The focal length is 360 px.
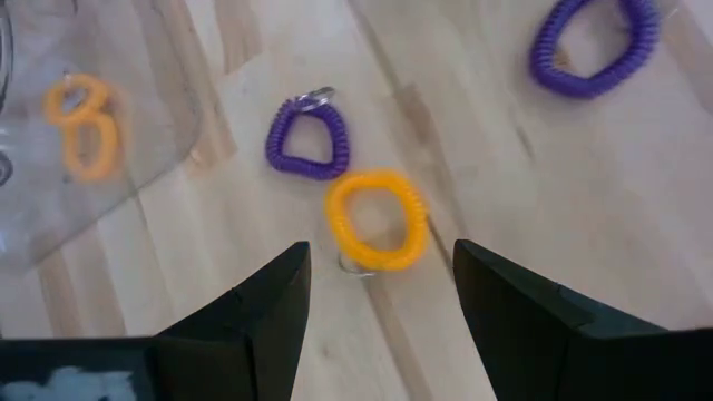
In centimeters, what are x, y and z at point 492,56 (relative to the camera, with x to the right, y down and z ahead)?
(6.5, -6.7, 16.9)

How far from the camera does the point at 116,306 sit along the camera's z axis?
0.831 feet

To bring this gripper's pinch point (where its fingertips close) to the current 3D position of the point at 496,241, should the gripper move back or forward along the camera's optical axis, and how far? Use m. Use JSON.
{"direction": "forward", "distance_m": 0.056}

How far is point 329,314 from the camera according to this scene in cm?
19.4

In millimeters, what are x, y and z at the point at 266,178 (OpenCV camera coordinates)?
(-52, -11, 212)

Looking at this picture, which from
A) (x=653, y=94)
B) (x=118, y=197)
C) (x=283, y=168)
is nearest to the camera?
(x=653, y=94)

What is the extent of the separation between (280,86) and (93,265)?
0.641ft

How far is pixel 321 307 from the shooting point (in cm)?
19.6

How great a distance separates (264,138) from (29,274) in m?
0.243

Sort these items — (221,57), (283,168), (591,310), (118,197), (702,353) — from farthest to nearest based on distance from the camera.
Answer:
(118,197) > (221,57) > (283,168) > (591,310) > (702,353)

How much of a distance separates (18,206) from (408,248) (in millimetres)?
330

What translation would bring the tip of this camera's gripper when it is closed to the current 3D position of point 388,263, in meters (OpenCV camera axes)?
(0.006, 0.013, 0.068)

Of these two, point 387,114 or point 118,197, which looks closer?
point 387,114

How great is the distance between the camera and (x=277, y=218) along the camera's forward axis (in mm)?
208

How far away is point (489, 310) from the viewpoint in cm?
8.4

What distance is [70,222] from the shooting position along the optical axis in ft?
0.898

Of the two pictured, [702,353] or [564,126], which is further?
[564,126]

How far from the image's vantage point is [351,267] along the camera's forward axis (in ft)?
0.625

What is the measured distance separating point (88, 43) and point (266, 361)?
31.9 centimetres

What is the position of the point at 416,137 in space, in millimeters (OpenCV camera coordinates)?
(31, -30, 181)

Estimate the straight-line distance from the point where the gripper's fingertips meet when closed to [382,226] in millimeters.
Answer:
76

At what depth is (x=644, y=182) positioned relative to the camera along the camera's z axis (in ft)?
0.480

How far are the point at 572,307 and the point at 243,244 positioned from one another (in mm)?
185

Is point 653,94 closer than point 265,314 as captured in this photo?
No

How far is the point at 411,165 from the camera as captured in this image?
0.181 m

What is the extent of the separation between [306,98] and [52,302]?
10.24 inches

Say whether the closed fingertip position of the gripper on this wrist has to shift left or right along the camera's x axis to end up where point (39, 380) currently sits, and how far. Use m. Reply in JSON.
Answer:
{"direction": "left", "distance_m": 0.041}
